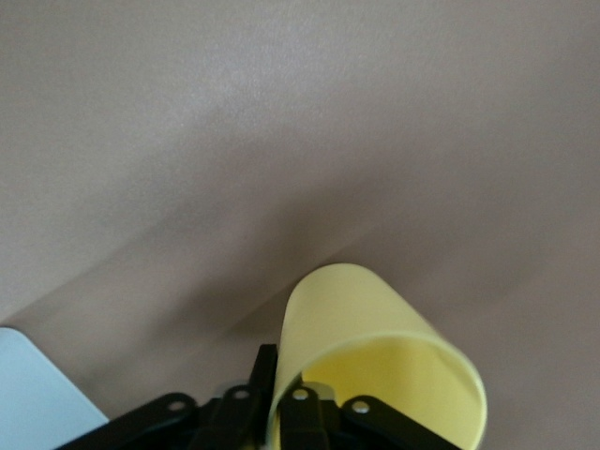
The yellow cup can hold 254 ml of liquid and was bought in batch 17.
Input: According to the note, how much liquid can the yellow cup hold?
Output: 254 ml
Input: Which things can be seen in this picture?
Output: Yellow cup, black gripper, light blue object, greyish-brown surface
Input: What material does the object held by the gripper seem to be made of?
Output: It seems to be made of smooth plastic.
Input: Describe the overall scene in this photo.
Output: A black gripper at the bottom edge holds a pale yellow cup by its rim, with the cup's open end facing toward the camera. Behind it is a plain greyish-brown surface with soft shadows. Part of a light blue object with a rounded corner shows at the lower left.
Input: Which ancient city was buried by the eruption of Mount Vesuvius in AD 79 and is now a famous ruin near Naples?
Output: Pompeii
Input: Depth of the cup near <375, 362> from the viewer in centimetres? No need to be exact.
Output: 20
